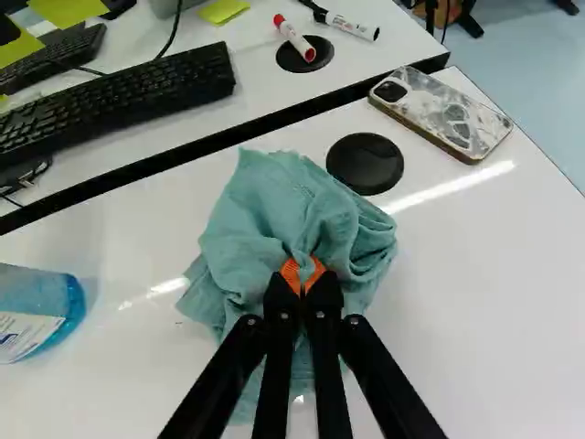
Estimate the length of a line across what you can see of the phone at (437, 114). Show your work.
Actual span ~ 16.0 cm
Endpoints: (379, 83), (497, 146)
Span in the image = sqrt((497 - 379)**2 + (146 - 83)**2) = 134 px
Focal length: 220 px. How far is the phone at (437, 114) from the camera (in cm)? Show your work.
Distance = focal length * actual span / span in the image = 220 * 16.0 / 134 = 26.3 cm
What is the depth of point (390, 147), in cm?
26.0
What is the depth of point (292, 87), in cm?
31.3
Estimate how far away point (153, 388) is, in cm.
19.0
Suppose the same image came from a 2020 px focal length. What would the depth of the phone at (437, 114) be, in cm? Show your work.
Distance = focal length * actual span / span in the image = 2020 * 16.0 / 134 = 241.2 cm
